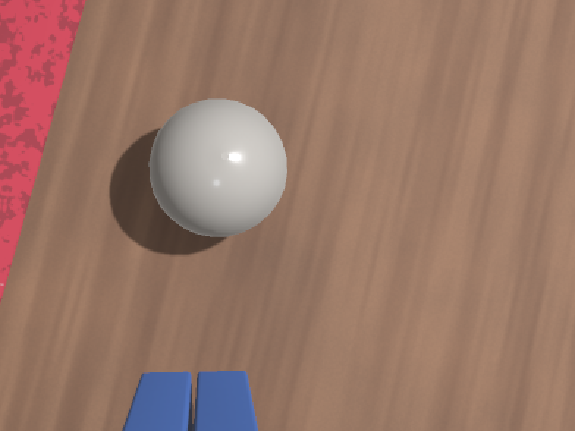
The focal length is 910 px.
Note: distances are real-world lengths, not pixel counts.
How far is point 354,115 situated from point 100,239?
0.292ft

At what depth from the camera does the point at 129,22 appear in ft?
0.933

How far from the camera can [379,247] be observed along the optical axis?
0.290 m

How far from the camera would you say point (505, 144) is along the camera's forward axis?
0.986 ft

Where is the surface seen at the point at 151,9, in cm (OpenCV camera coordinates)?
(-4.2, -6.5, 28.6)

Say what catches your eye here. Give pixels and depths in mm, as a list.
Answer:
- ball (217, 167): 244 mm

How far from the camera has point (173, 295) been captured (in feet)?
0.911

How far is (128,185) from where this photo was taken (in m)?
0.279

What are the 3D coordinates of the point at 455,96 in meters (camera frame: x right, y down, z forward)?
(0.054, -0.039, 0.300)

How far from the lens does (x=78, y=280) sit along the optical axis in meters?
0.273

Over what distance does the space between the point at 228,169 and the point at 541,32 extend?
0.127 meters

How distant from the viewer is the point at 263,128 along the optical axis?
253mm

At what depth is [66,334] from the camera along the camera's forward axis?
10.67 inches
